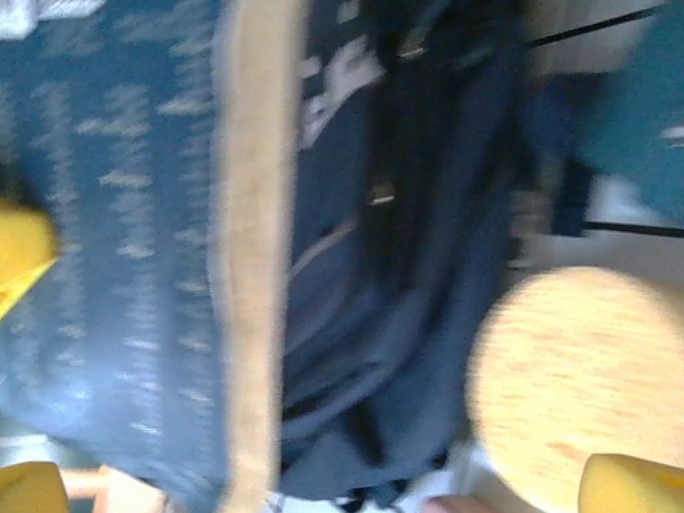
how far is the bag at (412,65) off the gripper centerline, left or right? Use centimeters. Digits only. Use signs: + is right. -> +5.5
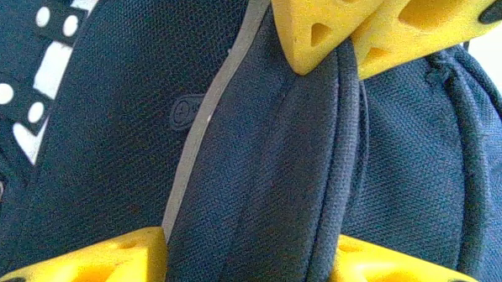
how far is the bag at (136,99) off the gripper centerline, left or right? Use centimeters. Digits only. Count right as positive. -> -3.9
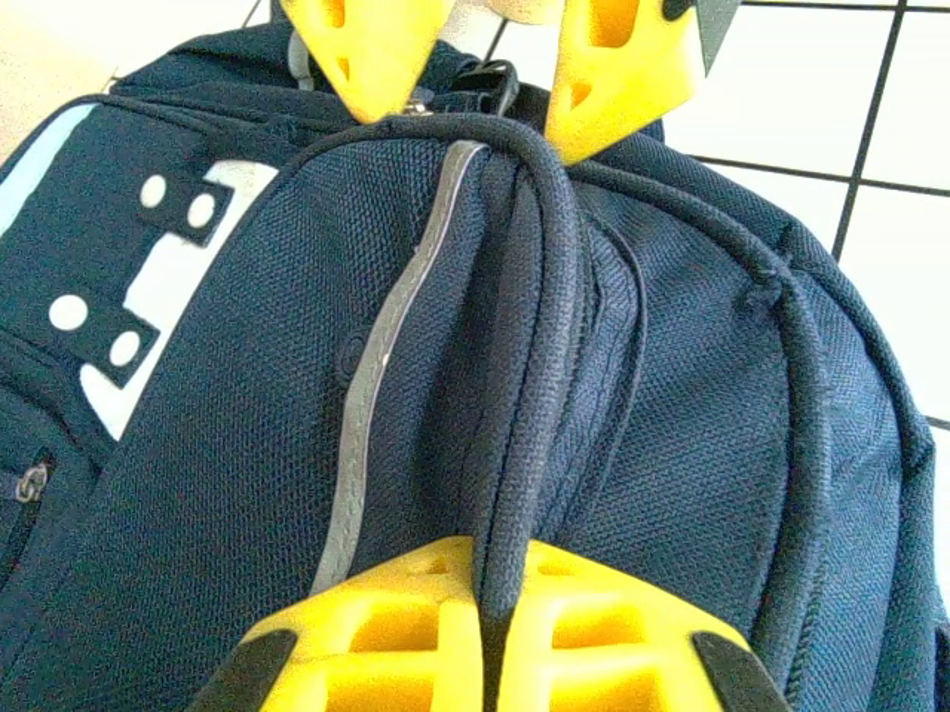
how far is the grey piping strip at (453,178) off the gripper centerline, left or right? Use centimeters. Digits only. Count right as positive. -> -0.6
